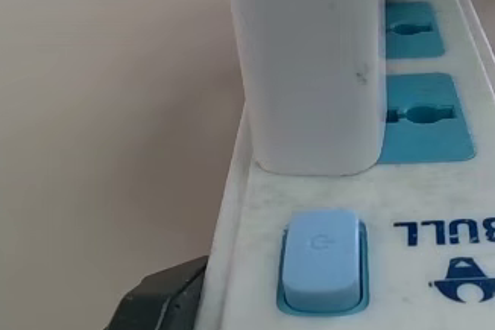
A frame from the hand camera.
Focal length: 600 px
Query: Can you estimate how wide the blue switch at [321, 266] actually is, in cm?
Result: 1.3 cm
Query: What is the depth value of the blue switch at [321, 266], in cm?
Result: 8.8 cm
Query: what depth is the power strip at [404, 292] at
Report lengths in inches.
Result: 3.5 in
